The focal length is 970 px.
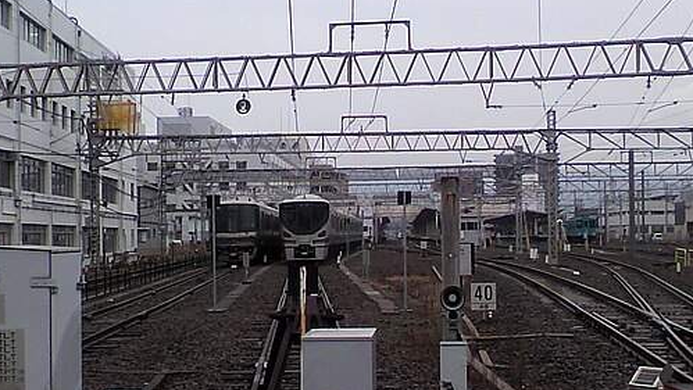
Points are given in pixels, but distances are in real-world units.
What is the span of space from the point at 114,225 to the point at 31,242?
13457mm

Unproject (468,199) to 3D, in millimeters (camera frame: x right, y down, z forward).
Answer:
(6993, 250, 55883)

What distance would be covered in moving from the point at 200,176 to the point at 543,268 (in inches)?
821

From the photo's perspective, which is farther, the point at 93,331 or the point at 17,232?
the point at 17,232

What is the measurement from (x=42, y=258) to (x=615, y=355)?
10700mm

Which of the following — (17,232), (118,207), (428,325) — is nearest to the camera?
(428,325)

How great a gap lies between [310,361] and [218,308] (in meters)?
17.8

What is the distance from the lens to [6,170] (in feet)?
129

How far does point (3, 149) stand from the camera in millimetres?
38022

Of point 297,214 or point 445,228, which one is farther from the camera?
point 297,214

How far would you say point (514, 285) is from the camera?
3113 cm

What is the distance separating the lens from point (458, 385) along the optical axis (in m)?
6.08

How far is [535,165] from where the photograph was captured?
150 ft

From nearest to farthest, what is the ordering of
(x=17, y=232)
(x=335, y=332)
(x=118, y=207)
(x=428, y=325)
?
(x=335, y=332) → (x=428, y=325) → (x=17, y=232) → (x=118, y=207)

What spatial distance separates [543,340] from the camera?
655 inches

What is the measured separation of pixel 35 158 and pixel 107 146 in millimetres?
5090

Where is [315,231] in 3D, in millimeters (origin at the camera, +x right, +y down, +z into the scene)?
(-1264, 1494, 40015)

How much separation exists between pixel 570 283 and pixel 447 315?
24.3 m

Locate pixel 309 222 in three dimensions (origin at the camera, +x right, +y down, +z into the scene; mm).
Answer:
(-1551, 1150, 40019)

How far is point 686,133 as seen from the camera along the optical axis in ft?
128

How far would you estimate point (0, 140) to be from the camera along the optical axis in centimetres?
3766

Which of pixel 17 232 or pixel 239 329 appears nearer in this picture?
pixel 239 329

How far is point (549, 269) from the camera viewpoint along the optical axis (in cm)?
3933
